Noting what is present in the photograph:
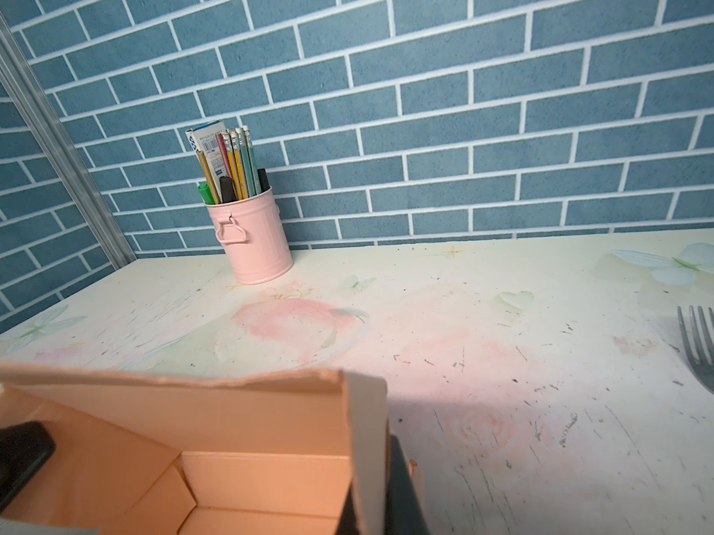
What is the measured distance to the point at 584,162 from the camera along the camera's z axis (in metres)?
0.387

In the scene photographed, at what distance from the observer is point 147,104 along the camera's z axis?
0.542 meters

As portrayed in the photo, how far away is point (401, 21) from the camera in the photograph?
38.3 cm

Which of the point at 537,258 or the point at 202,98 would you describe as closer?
the point at 537,258

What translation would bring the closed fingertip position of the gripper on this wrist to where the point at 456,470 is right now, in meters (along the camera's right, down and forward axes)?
(0.058, 0.067, 0.092)

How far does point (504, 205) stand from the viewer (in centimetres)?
43.9

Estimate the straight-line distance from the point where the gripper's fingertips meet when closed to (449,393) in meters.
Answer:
0.164

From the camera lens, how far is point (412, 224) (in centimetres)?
49.3

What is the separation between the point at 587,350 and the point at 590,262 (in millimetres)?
161

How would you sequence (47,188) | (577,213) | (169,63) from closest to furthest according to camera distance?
(577,213) < (169,63) < (47,188)

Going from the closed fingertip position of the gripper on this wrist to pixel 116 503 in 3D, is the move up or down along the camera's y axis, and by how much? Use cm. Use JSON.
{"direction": "down", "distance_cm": 5.3}

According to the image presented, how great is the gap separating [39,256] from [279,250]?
472 mm

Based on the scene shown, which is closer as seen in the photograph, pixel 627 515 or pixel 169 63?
pixel 627 515

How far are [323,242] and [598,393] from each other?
442 millimetres

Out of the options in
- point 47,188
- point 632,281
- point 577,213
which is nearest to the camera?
point 632,281

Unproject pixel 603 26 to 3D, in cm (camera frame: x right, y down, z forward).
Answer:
(27.5, -25.1, 32.9)

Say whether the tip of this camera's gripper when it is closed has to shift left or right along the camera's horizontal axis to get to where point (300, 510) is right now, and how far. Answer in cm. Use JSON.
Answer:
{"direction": "left", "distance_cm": 3.7}

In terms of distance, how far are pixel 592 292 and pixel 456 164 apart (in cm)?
23.4

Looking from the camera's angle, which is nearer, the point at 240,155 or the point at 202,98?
the point at 240,155

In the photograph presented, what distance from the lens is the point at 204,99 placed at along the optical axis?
507 millimetres

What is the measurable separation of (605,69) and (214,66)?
1.718 ft

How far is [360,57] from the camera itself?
414 millimetres

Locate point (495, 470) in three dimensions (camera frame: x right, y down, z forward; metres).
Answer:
(0.087, 0.119, 0.180)

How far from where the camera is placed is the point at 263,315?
1.281ft

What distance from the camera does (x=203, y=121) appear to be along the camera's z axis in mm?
524

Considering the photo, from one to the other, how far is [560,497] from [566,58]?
1.384 feet

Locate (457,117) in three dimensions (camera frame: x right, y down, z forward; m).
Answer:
(0.138, -0.190, 0.408)
